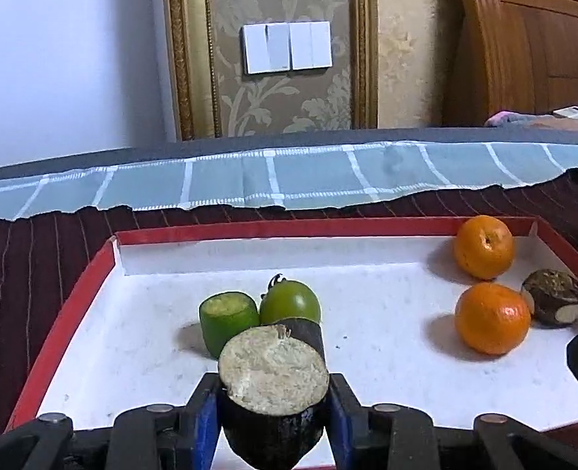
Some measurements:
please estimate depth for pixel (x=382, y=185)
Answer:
48.7 cm
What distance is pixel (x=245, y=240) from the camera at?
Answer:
33.2 cm
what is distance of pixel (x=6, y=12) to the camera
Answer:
69.8 cm
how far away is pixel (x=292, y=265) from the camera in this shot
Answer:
33.8 cm
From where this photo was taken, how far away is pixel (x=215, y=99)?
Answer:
83.8 cm
